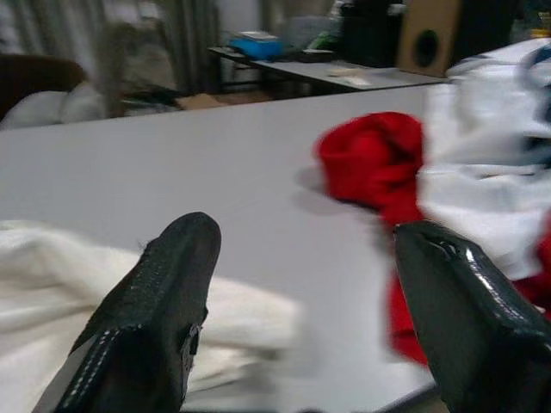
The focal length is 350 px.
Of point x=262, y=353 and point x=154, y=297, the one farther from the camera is point x=262, y=353.
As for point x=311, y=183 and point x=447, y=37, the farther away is point x=447, y=37.
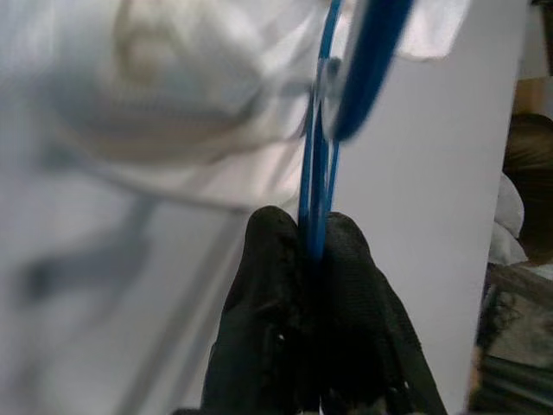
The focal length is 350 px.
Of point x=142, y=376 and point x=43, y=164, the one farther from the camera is point x=142, y=376.
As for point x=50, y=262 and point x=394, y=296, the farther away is point x=50, y=262.
